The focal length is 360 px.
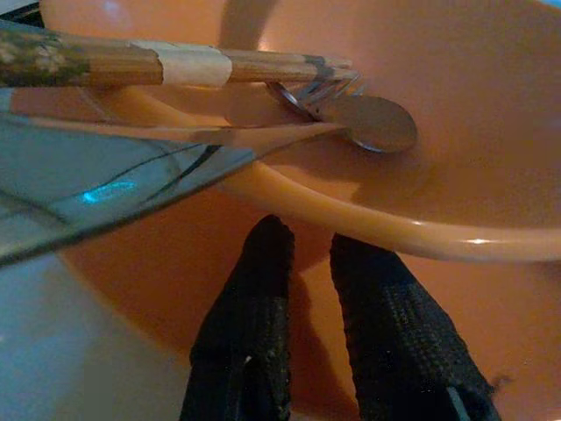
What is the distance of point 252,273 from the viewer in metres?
0.072

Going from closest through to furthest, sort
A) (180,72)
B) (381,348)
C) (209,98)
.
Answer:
1. (381,348)
2. (180,72)
3. (209,98)

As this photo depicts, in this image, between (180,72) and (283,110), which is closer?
(180,72)

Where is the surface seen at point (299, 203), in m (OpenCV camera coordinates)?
(0.003, -0.001, 0.063)

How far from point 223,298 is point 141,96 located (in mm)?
46

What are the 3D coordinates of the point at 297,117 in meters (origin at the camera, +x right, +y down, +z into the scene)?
(0.005, -0.036, 0.137)

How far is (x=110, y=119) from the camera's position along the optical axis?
0.224 feet

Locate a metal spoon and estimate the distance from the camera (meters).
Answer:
(376,122), 0.142 meters

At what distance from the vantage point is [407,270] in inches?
2.78

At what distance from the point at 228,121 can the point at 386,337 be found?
0.082 meters

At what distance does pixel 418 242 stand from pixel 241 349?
0.036 meters

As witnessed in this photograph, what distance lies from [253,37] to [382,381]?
0.462 feet

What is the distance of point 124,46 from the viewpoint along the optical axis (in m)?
0.072

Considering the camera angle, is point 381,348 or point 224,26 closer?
point 381,348

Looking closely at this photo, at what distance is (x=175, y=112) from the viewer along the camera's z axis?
74 millimetres

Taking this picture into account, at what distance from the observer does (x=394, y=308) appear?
64mm

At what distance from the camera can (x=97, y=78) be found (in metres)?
0.068

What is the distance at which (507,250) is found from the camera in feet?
0.206
